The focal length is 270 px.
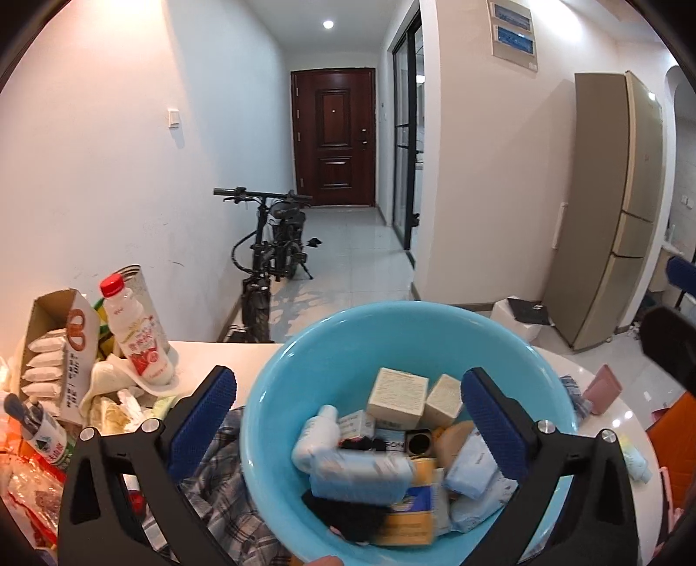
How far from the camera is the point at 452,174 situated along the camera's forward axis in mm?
1231

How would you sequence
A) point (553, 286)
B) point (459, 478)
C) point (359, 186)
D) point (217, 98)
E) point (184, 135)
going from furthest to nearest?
point (359, 186), point (553, 286), point (217, 98), point (184, 135), point (459, 478)

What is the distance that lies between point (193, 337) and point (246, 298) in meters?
0.35

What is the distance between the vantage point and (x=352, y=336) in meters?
0.31

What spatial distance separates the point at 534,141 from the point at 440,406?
1.61 m

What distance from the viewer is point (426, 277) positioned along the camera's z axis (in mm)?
1584

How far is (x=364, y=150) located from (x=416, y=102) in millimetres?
1756

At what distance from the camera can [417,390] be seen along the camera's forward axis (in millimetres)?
281

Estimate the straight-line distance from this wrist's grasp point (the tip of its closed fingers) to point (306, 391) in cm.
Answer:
15.7

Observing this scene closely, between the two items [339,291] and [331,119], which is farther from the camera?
[331,119]

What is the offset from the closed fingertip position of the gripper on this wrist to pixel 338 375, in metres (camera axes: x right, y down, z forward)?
(-0.009, 0.063, 0.168)

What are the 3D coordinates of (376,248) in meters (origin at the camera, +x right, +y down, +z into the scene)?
(0.298, -0.430, 2.669)

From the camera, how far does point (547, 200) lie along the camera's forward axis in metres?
1.25

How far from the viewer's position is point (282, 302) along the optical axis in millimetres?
1868

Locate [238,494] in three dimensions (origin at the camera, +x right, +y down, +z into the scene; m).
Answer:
(-0.112, 0.211, 0.200)

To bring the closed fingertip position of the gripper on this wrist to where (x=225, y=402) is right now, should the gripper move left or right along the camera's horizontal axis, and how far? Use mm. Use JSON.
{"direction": "left", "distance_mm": 50}

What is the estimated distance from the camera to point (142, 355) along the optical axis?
30.3 centimetres

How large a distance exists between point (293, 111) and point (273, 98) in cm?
99.9

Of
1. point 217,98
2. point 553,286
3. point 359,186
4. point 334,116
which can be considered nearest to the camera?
point 217,98

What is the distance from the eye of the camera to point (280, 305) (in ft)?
6.01

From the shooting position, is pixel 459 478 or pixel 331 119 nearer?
pixel 459 478

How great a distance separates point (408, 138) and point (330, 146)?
1725 mm

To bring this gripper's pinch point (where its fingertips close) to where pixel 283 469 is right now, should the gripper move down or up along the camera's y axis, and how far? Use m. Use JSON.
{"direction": "down", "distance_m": 0.112}

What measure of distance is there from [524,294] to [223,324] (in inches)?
81.51

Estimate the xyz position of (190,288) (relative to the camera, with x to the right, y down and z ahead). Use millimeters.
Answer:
(-779, -10, 1173)

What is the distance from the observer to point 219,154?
1.37 meters

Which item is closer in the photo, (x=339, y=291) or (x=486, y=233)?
(x=486, y=233)
